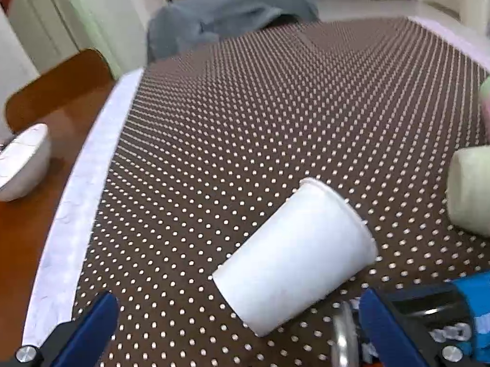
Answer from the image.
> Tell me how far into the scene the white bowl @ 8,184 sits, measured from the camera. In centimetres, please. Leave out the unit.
36.2
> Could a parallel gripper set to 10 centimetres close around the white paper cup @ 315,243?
Yes
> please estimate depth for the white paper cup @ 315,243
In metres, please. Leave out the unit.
0.159
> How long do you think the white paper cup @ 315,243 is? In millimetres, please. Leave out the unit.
90
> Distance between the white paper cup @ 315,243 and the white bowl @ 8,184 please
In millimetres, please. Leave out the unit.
464
